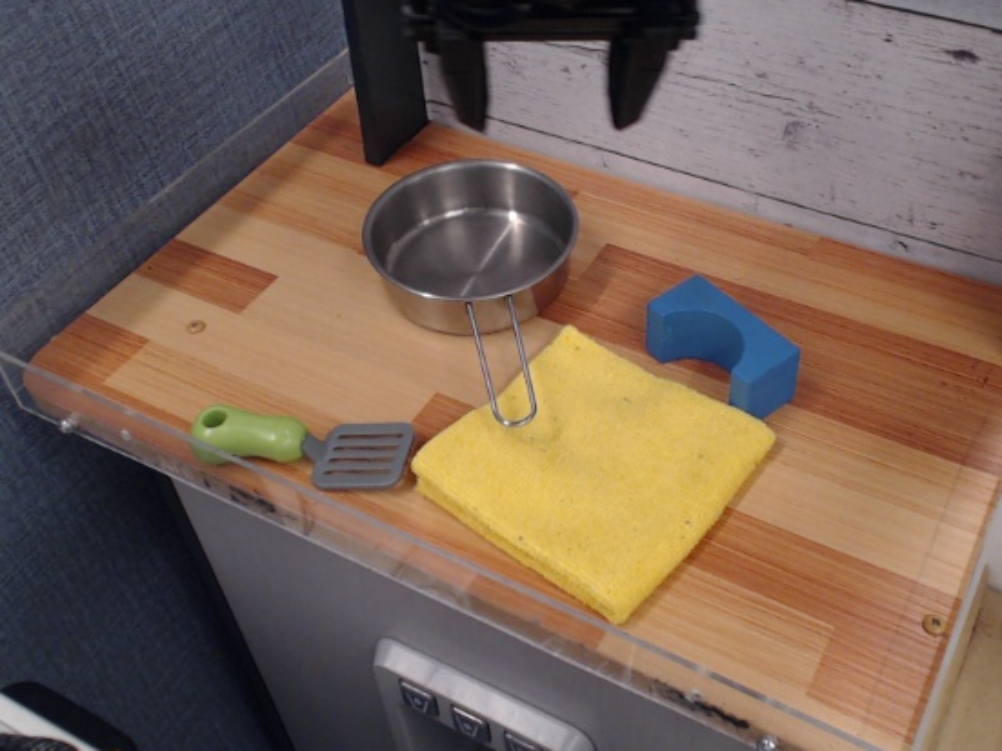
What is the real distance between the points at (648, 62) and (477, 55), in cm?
5.9
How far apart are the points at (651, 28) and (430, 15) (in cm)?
7.5
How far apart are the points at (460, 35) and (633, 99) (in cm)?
7.0
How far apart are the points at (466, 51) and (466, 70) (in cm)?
0.9
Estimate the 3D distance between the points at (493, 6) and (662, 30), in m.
0.058
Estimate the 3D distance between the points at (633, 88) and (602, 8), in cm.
3.1
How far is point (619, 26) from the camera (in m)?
0.380
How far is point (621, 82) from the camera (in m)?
0.401
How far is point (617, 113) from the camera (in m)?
0.412
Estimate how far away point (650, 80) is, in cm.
39.2
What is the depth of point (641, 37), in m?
0.373
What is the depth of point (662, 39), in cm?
37.4
